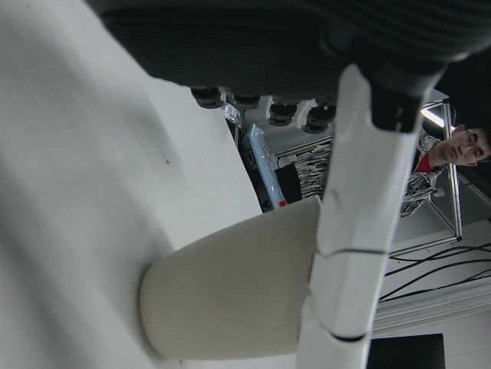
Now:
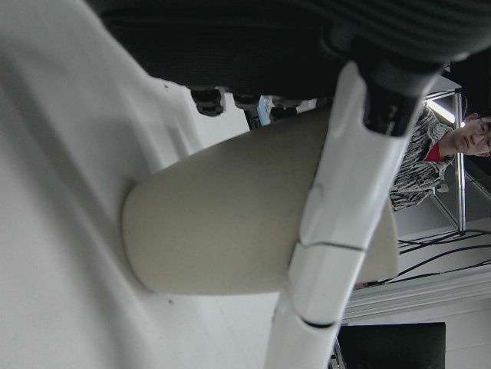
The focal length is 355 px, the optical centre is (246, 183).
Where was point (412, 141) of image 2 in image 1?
hidden
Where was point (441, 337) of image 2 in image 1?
[441, 348]
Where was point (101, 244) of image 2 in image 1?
[123, 326]
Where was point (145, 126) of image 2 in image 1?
[151, 204]
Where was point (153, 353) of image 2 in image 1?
out of view
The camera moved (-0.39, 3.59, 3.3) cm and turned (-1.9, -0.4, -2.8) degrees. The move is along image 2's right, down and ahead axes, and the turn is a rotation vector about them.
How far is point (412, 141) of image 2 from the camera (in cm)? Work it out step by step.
Match in image 1: hidden, so can't triangulate
Depth by eye ≈ 153.6 cm
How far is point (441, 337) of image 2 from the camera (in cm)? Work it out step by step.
Match in image 1: (441, 348)
Lens distortion: small
With the camera's turn undone = (441, 348) rotated by (1.9, 0.4, 2.8) degrees = (433, 344)
Parallax in x = 433 − 441 = -8 px, too small to triangulate
Depth by eye ≈ 101.0 cm
